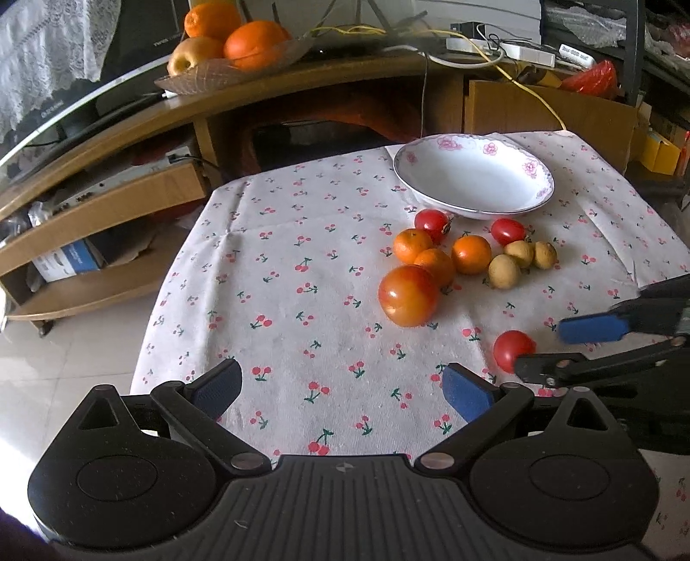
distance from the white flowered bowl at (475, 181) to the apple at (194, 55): 39.7 cm
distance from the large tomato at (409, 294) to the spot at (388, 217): 13.8 cm
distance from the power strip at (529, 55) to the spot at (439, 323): 64.7 cm
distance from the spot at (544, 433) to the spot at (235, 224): 35.6 cm
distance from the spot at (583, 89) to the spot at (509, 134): 21.1 cm
